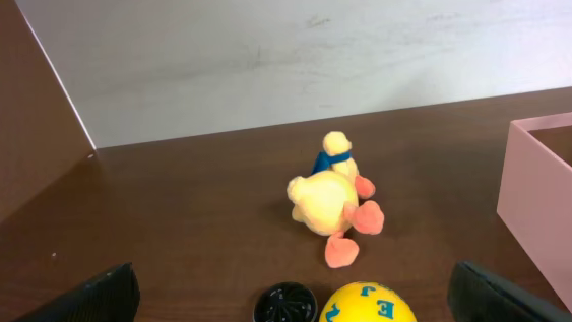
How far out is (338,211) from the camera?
0.320 metres

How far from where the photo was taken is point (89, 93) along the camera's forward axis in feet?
2.218

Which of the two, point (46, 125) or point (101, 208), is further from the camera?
point (46, 125)

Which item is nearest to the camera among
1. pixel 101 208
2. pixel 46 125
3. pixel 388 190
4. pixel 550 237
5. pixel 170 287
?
pixel 550 237

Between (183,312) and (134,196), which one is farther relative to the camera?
(134,196)

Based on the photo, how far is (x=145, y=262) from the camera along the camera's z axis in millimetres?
377

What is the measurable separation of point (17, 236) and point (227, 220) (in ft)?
1.070

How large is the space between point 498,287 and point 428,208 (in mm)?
305

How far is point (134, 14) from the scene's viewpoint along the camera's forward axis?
587 mm

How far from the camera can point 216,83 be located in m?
0.628

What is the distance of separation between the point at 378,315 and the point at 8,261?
47.8 cm

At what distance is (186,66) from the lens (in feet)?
2.032

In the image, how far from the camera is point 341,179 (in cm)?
33.7

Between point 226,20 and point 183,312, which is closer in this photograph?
point 183,312

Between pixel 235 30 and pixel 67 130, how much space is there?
0.408m

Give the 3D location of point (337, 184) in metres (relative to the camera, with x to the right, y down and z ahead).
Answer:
(0.052, 0.023, 0.330)

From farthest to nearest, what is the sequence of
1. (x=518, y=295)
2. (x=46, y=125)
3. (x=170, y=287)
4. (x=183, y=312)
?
(x=46, y=125) > (x=170, y=287) > (x=183, y=312) > (x=518, y=295)

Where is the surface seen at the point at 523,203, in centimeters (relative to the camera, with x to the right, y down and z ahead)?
(20.8, 3.7, 27.9)

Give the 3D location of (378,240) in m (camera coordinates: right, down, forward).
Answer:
(0.094, 0.080, 0.332)

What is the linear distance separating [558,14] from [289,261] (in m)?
0.557

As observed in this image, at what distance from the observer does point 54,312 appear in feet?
0.218

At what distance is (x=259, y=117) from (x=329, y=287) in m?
0.418

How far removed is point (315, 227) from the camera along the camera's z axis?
334 millimetres
